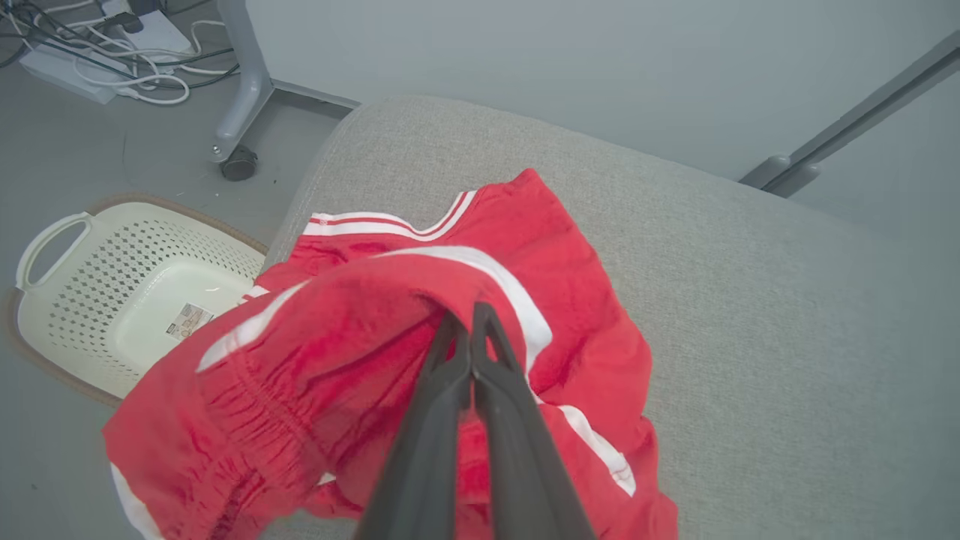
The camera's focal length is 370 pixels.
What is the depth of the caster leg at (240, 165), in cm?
66.6
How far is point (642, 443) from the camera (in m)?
0.212
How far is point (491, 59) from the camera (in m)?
0.543
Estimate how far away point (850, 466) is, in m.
0.261
